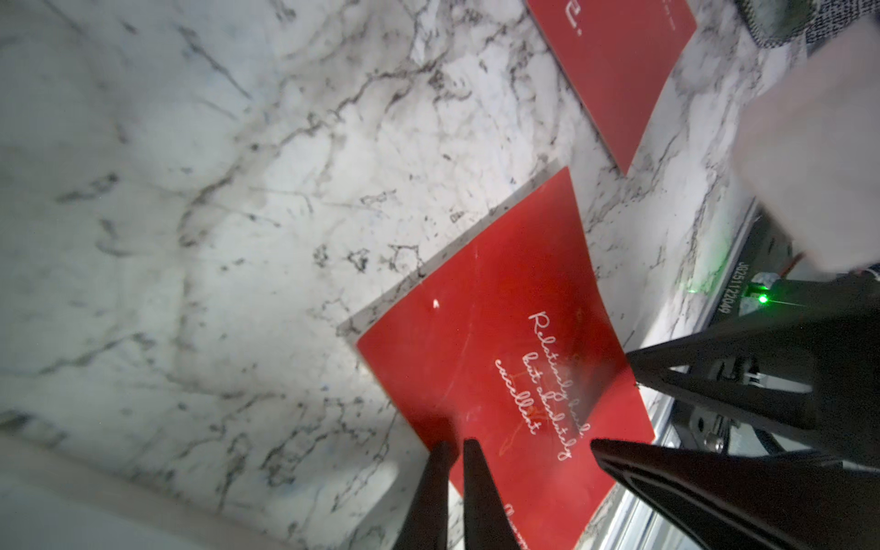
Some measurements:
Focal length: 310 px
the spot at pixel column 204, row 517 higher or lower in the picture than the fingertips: Lower.
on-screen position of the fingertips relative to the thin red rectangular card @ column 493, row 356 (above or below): Below.
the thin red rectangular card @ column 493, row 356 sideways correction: Right: 1.3 centimeters.
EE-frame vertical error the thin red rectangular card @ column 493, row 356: Up: 2.5 centimeters.
